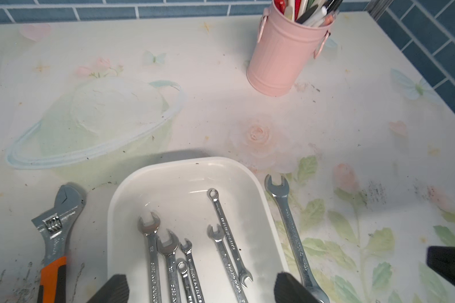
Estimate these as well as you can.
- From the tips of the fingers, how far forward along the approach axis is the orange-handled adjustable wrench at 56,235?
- 10 cm
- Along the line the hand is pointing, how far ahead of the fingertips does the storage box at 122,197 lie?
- 10 cm
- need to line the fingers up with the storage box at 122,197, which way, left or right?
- left
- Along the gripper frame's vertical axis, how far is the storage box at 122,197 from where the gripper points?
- down by 3 cm
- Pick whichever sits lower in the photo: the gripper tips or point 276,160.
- the gripper tips
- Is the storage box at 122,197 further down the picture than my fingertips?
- no
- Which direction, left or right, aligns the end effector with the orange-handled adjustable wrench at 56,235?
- left
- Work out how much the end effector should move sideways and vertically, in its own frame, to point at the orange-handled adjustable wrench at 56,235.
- left by 17 cm, down by 8 cm
